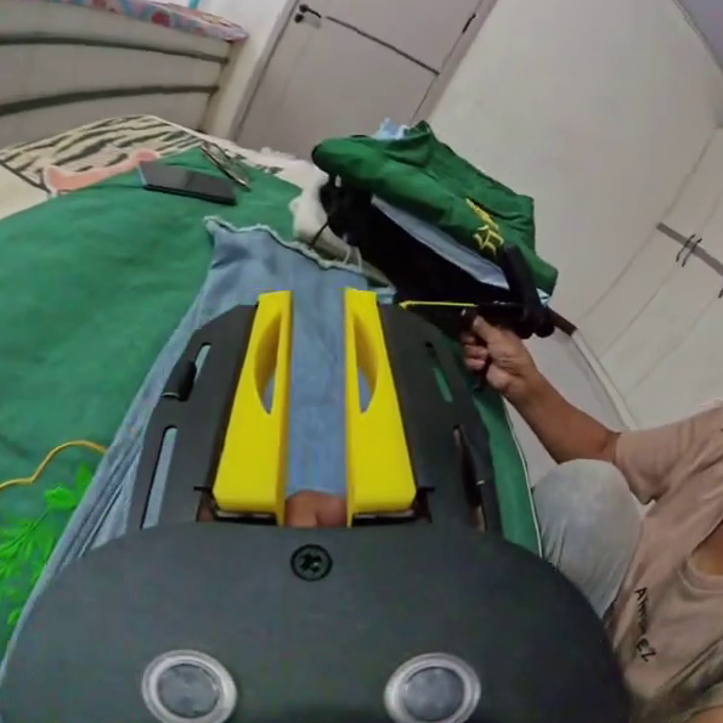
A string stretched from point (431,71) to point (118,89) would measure 223.9 centimeters.
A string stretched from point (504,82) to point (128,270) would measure 299.1 centimeters.
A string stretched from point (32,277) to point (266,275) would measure 33.0 centimeters.
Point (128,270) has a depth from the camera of 39.0 centimeters.
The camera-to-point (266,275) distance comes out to 48.7 centimeters.
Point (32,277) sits 28.1 centimeters from the camera.
